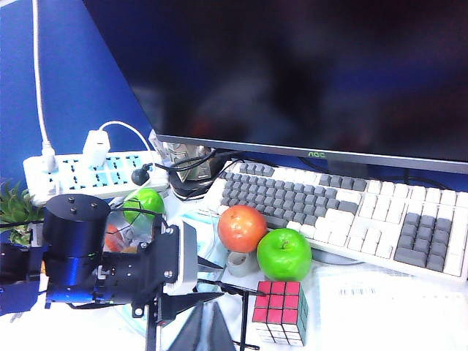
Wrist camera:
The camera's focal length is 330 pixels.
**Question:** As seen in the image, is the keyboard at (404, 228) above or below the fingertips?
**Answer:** In the image, the keyboard at (404, 228) is above the fingertips.

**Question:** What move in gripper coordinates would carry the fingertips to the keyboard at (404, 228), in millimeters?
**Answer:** Shift 235 millimeters right, 227 millimeters down and 302 millimeters forward.

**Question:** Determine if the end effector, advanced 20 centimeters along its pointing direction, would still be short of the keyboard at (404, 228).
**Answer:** yep

